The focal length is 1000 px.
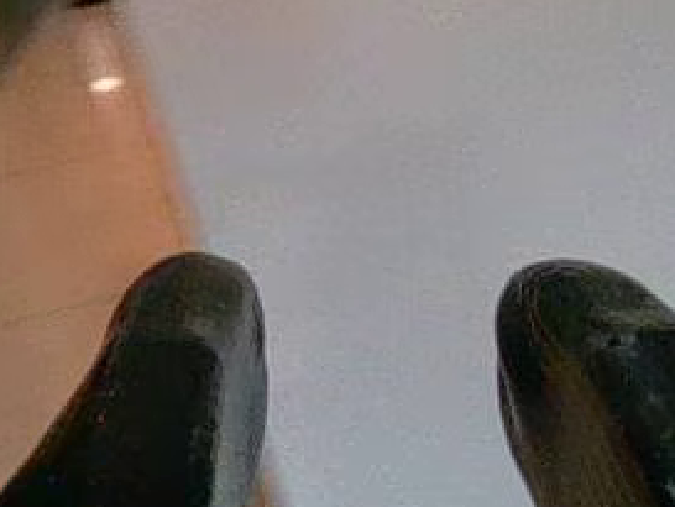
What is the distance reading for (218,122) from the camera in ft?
1.597

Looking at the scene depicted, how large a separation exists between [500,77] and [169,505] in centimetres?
43.8

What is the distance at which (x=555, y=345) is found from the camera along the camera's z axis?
85 mm

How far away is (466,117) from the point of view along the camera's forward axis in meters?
0.452

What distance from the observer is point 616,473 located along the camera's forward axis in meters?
0.073

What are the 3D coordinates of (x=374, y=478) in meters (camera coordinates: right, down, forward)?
(0.010, 0.061, 0.277)

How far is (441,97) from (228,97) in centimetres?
11.0

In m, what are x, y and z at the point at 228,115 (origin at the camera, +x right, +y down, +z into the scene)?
(-0.054, -0.068, 0.490)

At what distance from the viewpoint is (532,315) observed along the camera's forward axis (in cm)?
9.2

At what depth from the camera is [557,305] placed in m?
0.087

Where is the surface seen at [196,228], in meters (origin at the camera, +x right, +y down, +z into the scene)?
(-0.058, -0.010, 0.411)

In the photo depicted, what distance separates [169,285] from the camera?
0.087 meters

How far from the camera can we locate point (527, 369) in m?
0.092

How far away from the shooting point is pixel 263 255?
1.251 feet
